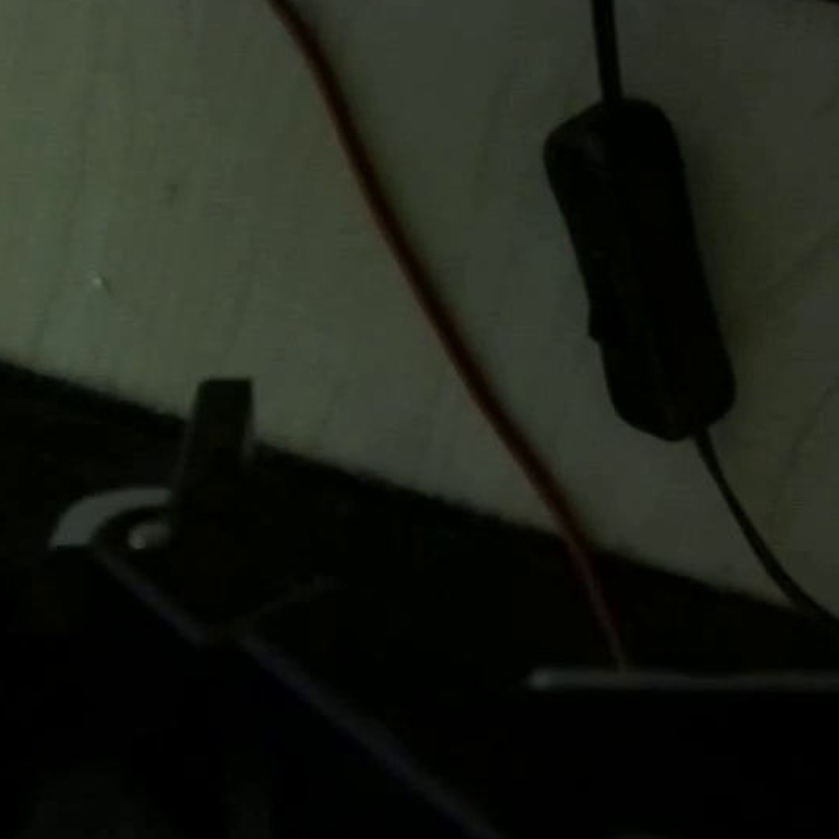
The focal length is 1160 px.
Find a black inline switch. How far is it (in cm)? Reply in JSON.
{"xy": [610, 148], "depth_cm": 18.5}
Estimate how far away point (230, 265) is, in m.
0.21
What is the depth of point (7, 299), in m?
0.21
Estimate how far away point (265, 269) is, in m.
0.21
